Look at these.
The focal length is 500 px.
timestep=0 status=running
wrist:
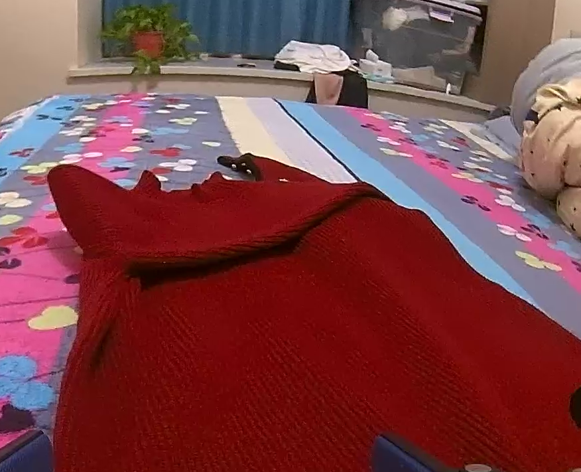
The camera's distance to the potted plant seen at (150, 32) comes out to 2.06 meters.
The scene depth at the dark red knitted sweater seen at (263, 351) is 0.37 meters.
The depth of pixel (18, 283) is 0.43 meters.
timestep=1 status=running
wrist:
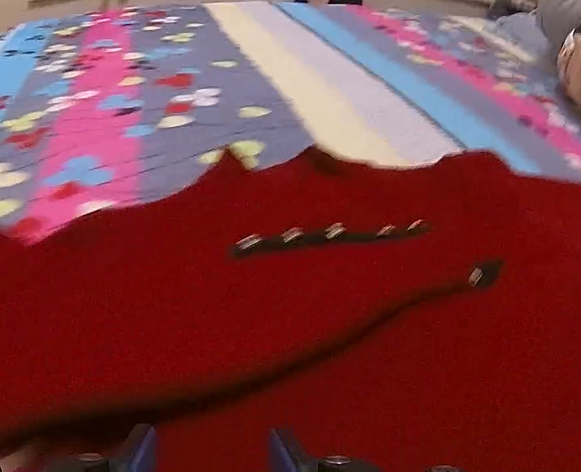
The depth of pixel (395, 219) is 0.42 meters.
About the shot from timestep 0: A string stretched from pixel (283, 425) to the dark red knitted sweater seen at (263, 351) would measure 0.08 meters.
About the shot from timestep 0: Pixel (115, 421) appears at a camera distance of 0.27 meters.
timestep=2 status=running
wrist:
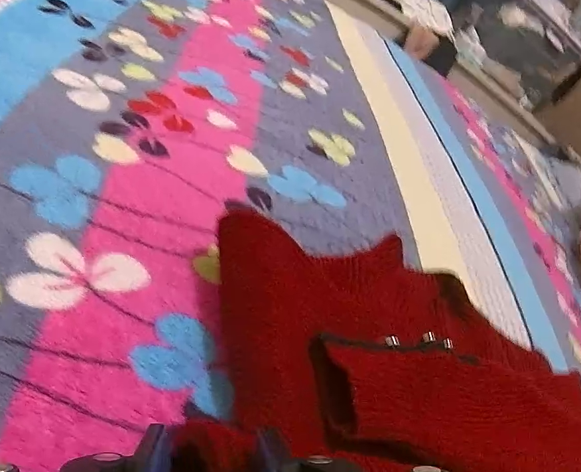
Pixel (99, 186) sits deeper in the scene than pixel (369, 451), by 0.09 meters.
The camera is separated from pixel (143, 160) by 0.38 meters.
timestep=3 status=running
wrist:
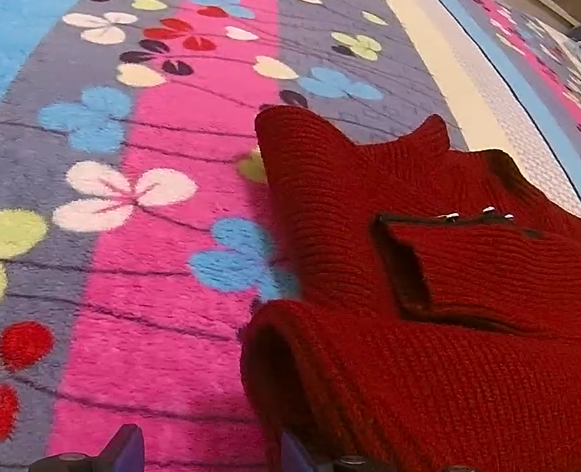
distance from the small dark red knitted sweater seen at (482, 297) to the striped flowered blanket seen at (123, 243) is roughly 0.20 meters
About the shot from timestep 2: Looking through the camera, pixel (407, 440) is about 0.25 meters away.
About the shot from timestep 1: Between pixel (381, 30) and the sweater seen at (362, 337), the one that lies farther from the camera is pixel (381, 30).
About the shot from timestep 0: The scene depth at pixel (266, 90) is 2.11 meters.
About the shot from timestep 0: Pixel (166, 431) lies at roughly 0.27 meters from the camera.
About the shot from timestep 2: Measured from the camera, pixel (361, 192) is 0.56 meters away.
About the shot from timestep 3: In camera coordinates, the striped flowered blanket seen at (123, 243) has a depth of 0.25 meters.
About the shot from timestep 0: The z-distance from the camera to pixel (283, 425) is 0.30 meters.
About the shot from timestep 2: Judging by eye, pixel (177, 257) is 0.32 meters from the camera.
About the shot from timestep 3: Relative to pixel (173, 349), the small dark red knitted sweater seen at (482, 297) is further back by 0.04 meters.
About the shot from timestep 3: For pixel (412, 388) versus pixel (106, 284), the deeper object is pixel (106, 284).
